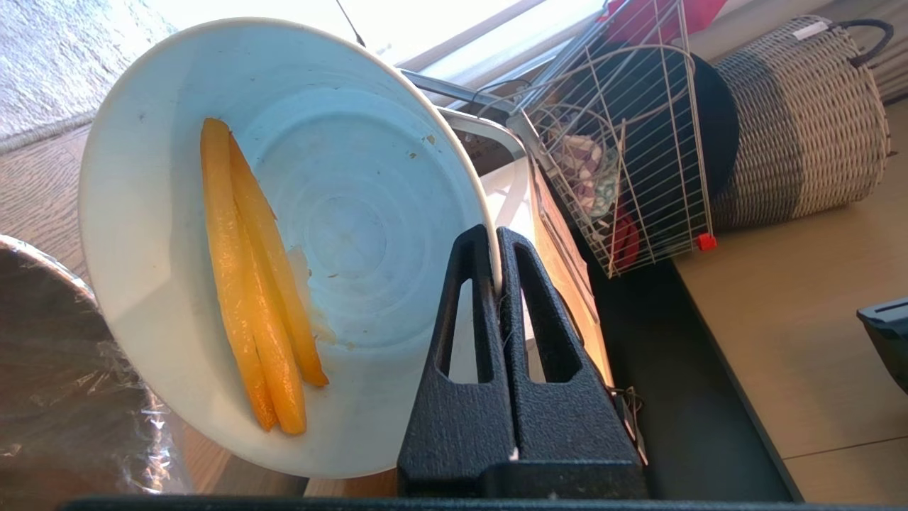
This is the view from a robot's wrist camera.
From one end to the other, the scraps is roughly 10 centimetres.
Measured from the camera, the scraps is 15 centimetres away.
